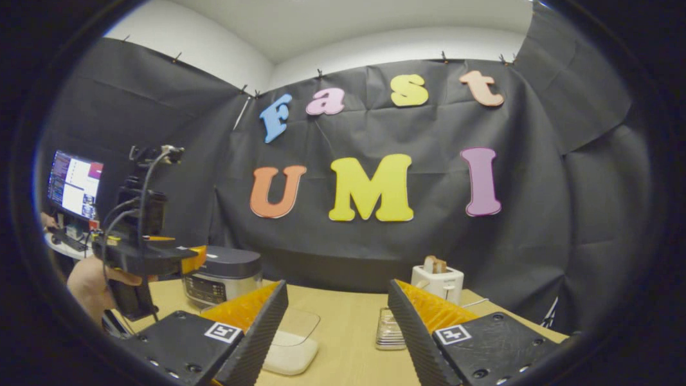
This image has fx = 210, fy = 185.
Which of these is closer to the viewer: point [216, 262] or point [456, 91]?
point [216, 262]
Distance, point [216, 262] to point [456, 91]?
50.4 inches
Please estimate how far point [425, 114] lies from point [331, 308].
39.3 inches
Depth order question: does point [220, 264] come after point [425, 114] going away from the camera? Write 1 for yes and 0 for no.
0
